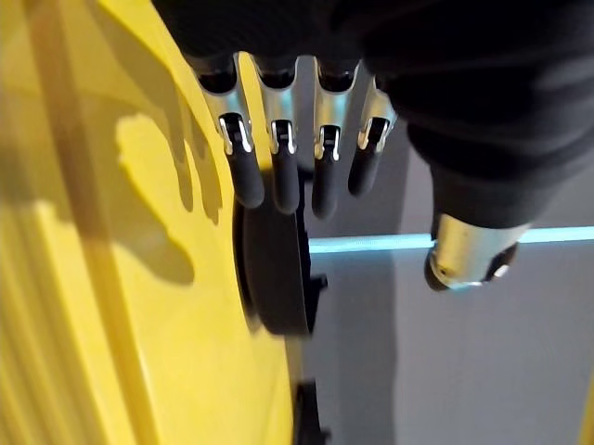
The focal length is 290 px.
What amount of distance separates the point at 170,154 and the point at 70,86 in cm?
4.9

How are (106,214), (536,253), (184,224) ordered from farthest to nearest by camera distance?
(536,253) → (184,224) → (106,214)

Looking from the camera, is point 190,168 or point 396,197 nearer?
point 190,168

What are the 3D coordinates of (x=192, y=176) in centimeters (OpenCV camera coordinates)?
(-5.8, -3.3, 15.1)

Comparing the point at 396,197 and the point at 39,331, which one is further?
the point at 396,197

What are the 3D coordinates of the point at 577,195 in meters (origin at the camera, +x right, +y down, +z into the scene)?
(0.665, -0.108, 0.705)

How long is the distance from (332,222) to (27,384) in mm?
732

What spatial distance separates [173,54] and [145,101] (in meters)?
0.039

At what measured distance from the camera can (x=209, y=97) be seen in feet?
0.325

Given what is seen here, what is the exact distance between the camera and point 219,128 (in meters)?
0.110

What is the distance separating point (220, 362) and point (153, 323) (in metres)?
0.080

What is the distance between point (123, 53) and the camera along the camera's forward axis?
103 millimetres

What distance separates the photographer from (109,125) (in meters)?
0.096

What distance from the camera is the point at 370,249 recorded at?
77.4cm

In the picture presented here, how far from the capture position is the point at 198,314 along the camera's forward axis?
153mm

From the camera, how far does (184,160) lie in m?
0.143

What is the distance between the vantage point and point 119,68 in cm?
10.1

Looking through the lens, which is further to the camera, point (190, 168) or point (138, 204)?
point (190, 168)

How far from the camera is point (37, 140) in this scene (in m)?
0.074

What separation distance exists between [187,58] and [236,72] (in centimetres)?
2.1

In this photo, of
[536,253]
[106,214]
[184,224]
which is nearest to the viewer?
[106,214]

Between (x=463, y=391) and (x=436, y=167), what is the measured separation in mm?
936

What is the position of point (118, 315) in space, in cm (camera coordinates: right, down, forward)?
(-6.3, 2.6, 9.8)
